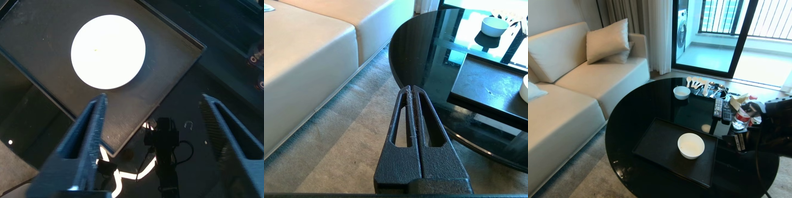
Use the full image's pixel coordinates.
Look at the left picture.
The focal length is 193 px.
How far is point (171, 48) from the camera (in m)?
0.350
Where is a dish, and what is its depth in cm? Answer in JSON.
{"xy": [108, 52], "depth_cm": 32.3}
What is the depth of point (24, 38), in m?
0.388
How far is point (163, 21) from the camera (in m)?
0.358
